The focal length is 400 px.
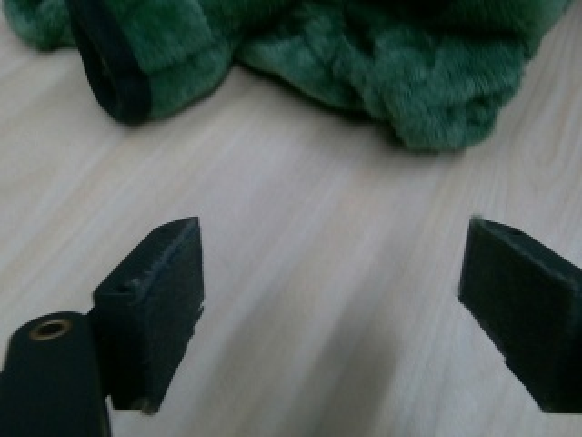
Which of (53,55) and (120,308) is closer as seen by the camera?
(120,308)

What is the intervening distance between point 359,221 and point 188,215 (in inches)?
2.48

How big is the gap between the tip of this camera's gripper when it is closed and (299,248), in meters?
0.029

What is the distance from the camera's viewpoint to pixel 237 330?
127mm

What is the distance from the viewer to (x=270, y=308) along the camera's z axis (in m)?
0.130

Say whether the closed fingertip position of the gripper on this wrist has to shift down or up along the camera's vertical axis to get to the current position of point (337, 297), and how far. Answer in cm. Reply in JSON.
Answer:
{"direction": "down", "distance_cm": 1.9}

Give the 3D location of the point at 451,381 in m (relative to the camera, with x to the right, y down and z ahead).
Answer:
(0.050, 0.051, 0.121)

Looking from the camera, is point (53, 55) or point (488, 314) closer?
point (488, 314)

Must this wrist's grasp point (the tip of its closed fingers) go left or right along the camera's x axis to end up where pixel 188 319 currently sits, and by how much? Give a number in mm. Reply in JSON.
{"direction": "left", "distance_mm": 34}

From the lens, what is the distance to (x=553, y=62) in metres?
0.193

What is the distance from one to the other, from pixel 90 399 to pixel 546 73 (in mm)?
225

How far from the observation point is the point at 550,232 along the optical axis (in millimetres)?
147

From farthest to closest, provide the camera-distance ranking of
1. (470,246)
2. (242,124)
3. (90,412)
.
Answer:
(242,124)
(470,246)
(90,412)

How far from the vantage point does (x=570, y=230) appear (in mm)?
148

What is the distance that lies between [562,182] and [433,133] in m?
0.061

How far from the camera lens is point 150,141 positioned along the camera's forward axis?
16.1 cm

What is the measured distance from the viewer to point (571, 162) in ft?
0.536

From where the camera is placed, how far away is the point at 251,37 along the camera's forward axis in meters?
0.169

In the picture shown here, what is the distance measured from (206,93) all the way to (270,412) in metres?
0.130

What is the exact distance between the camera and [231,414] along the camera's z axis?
0.115 m

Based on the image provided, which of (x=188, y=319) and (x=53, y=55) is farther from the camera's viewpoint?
(x=53, y=55)

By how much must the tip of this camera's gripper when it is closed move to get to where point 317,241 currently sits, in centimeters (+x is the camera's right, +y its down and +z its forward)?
(-0.2, 0.1, 2.9)

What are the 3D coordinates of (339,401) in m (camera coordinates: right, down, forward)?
(0.014, 0.055, 0.118)

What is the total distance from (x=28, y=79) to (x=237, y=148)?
0.100 metres

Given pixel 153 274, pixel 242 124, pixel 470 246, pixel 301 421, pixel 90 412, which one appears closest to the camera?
pixel 90 412

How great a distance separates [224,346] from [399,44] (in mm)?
119

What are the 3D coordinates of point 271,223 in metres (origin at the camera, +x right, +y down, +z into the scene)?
(-0.007, 0.002, 0.145)
